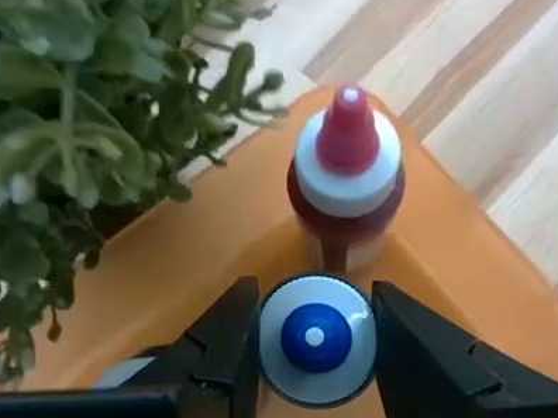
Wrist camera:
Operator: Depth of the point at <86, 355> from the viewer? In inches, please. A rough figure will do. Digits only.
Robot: 8
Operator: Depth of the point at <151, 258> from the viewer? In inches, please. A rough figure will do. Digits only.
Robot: 9
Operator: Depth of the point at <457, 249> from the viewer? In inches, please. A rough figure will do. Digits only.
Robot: 8
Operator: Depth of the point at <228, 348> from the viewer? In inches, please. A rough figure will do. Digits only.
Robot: 3
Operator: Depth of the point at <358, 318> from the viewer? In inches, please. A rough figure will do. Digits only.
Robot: 4
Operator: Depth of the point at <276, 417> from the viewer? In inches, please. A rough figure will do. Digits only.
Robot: 7
